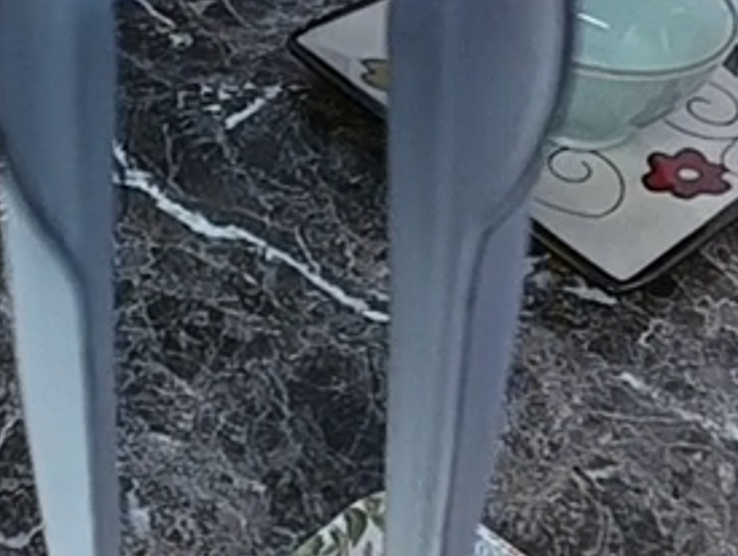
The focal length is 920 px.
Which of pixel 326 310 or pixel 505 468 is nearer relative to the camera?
pixel 505 468

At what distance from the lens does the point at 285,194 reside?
372mm

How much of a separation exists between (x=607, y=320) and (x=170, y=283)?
0.529 feet

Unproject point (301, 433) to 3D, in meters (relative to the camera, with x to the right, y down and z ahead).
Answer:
(-0.021, 0.050, 0.293)

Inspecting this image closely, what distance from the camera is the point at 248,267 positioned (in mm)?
343

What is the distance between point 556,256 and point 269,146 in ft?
0.434

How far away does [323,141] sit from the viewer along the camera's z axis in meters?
0.398

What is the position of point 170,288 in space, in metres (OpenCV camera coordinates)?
(-0.073, 0.004, 0.334)

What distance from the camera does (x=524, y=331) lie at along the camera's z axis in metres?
0.326

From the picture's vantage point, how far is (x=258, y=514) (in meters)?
0.272

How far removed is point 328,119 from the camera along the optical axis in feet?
1.337

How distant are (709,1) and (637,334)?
147 mm

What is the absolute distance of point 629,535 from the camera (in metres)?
0.271

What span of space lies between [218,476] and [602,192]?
0.189m

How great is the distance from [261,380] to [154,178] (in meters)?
0.116

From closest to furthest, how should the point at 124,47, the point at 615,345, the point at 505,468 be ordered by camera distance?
the point at 505,468
the point at 615,345
the point at 124,47

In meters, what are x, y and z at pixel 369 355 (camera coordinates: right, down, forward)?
(0.000, 0.027, 0.317)

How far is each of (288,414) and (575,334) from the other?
10.7 centimetres

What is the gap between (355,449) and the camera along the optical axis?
0.290 metres

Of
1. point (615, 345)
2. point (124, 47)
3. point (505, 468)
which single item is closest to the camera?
point (505, 468)

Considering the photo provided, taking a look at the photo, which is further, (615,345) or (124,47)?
(124,47)

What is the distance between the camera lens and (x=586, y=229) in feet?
1.121
